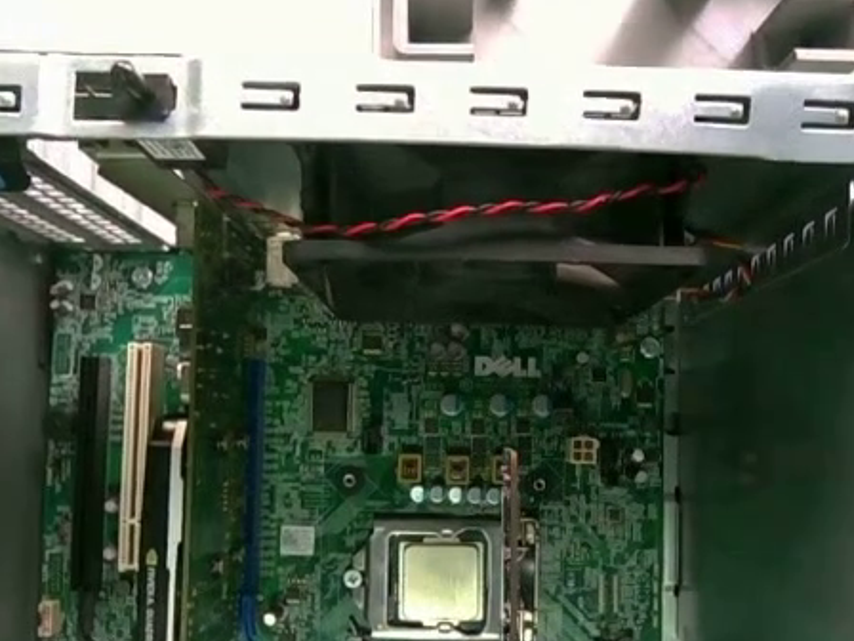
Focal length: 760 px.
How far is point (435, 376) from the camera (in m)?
0.303
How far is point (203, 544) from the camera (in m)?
0.238
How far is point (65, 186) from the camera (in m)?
0.220
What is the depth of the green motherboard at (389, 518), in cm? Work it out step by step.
True size ≈ 24.4 cm
Edge pixels: (47, 510), (662, 526)
Size in the image = √((662 - 47)² + (526 - 510)²) = 615 px
Depth = focal length · true size / size in the image = 760 · 24.4 / 615 = 30.2 cm
